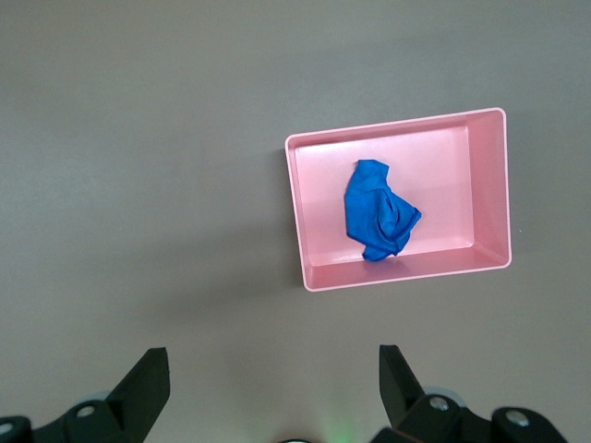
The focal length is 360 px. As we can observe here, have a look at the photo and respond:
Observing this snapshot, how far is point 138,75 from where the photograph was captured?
23.59 inches

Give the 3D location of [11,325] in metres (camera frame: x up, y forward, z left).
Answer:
(-0.199, 0.686, 0.555)

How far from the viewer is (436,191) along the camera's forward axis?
2.044ft

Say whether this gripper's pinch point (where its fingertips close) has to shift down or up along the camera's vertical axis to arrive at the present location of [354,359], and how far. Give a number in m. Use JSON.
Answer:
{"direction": "down", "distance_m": 0.201}

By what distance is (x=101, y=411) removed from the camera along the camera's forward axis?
0.343 feet

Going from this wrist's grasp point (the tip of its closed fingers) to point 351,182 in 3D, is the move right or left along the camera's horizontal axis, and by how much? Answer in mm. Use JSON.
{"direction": "right", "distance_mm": 103}

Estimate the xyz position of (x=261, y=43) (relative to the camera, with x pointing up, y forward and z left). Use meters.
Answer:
(0.295, 0.586, 0.059)

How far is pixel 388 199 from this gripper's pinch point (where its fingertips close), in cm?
45.4

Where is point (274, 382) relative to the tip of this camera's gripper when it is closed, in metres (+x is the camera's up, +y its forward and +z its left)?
(-0.251, 0.530, 0.034)

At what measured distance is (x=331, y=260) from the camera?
2.132 feet

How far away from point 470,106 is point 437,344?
17.05 inches

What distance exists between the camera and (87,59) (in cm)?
59.7

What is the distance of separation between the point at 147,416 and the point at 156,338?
614 millimetres

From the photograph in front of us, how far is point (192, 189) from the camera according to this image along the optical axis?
0.631 meters

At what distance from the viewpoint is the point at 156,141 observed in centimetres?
61.8

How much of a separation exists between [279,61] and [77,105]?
357mm

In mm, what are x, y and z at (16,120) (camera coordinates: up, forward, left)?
(179, 617, 491)

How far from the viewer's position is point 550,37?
0.573m

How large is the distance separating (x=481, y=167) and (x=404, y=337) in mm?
334

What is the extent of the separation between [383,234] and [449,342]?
0.852 ft

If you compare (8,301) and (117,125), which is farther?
(8,301)

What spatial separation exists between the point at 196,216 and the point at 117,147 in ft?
0.593

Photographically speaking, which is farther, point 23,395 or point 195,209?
point 23,395

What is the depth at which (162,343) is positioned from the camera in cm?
68.5

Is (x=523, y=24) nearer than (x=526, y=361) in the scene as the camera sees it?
Yes
